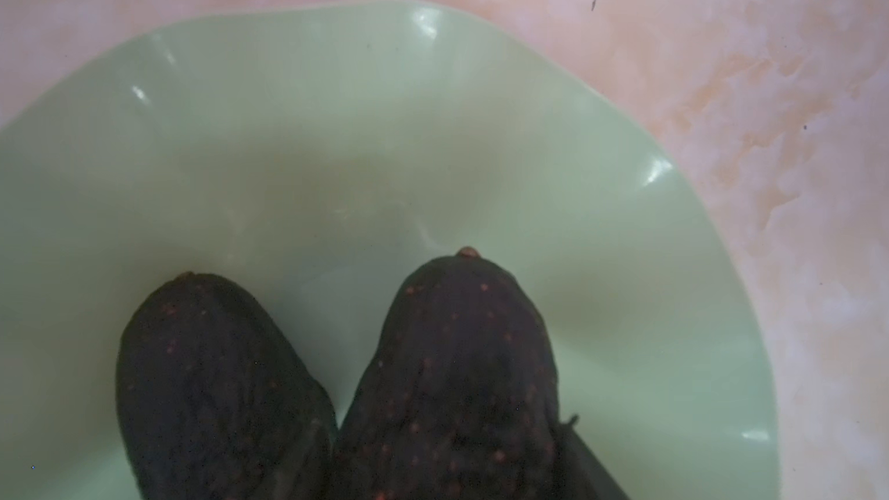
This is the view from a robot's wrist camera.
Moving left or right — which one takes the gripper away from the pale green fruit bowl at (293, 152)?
right

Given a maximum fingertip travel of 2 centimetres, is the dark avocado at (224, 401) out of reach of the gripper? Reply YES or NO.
YES

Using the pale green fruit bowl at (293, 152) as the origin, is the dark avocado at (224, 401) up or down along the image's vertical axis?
down

